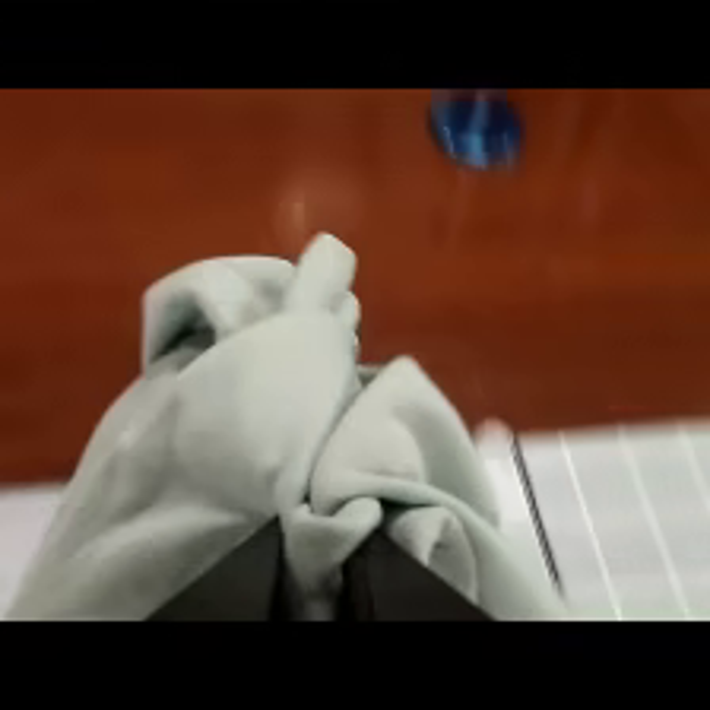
Check if pixel 39,337 is closer to camera than pixel 385,156. (Y/N) Y
pixel 464,378 vs pixel 302,153, which is further away pixel 302,153
Does pixel 568,331 sit beyond the 33 centimeters mark from the camera? (Y/N) Y
Find the depth of pixel 492,283. In cm, please. No need to be exact. 63 centimeters
How far is pixel 280,239 from where the picture was taken, in cm? No need to be exact. 64 centimeters
Give the 3D distance separating pixel 568,331 and pixel 385,156. In cm, please. No need to be exact. 25 centimeters
How much is the distance from pixel 302,153 to pixel 39,337, in cm? No need to be exact. 31 centimeters
